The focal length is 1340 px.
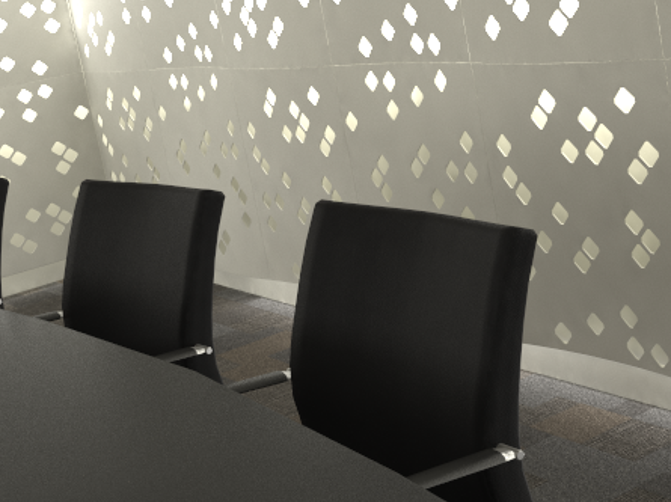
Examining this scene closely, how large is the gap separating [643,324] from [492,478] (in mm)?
1381

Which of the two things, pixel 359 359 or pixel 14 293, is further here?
pixel 14 293

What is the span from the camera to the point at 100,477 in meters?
1.21

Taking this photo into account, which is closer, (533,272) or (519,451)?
(519,451)

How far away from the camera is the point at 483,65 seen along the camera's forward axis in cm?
286

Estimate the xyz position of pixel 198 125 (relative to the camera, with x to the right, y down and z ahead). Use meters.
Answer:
(-0.43, -0.40, 4.24)

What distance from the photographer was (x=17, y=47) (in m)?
4.82

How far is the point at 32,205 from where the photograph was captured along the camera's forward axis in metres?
4.89

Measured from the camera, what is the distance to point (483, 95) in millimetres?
2901

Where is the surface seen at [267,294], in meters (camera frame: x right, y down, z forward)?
(-0.21, 0.14, 4.29)

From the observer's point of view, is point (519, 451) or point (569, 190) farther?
point (569, 190)

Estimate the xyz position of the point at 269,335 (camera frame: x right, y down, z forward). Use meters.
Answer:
(-0.19, 0.24, 3.89)

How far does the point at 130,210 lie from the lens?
216 cm

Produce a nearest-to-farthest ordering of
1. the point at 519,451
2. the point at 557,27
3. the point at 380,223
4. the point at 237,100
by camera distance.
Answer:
the point at 519,451 < the point at 380,223 < the point at 557,27 < the point at 237,100

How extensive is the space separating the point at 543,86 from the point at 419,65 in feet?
1.63

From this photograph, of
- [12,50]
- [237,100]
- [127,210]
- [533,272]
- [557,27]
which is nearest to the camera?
[127,210]

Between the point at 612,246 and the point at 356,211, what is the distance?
3.81 ft

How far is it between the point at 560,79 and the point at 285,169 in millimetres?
1301

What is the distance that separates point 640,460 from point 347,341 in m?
1.14

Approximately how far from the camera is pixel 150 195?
213 cm

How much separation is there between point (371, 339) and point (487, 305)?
25 centimetres

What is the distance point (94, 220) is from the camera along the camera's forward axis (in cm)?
223

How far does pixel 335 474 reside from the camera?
111 cm
